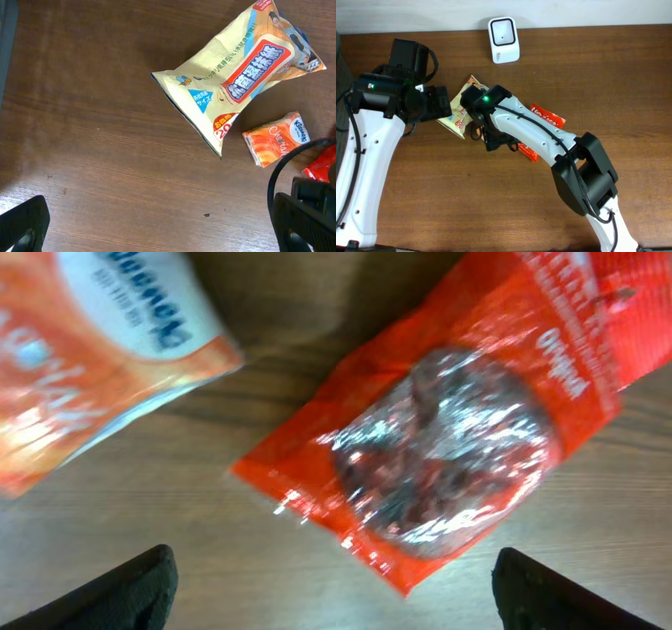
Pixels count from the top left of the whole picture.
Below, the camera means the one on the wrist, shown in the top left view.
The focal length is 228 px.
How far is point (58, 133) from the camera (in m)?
0.336
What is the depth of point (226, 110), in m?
0.266
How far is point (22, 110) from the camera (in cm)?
33.6
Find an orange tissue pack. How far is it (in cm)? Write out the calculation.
Pixel: (276, 141)
Edges: (250, 151), (304, 127)
Size in pixels = √((304 − 250)² + (151 − 127)²) = 59 px
Physical size ≈ 7.6 cm
Depth = focal length × physical size / size in pixels = 228 × 7.6 / 59 = 29.4 cm
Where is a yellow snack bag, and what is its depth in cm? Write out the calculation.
Pixel: (238, 77)
Edges: (184, 116), (292, 25)
Size in pixels = √((292 − 184)² + (116 − 25)²) = 141 px
Physical size ≈ 18.2 cm
Depth = focal length × physical size / size in pixels = 228 × 18.2 / 141 = 29.4 cm
